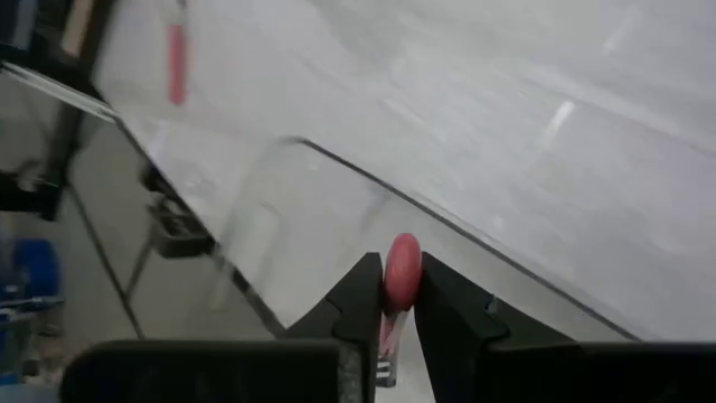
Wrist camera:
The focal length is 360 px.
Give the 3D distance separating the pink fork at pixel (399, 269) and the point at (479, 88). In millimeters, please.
186 millimeters

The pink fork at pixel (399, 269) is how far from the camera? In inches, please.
3.5 inches

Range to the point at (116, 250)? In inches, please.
96.8 inches

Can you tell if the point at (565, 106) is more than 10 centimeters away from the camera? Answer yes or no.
yes

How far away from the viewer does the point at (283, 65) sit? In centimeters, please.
34.3 centimeters

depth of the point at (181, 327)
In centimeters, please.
194.4 centimeters

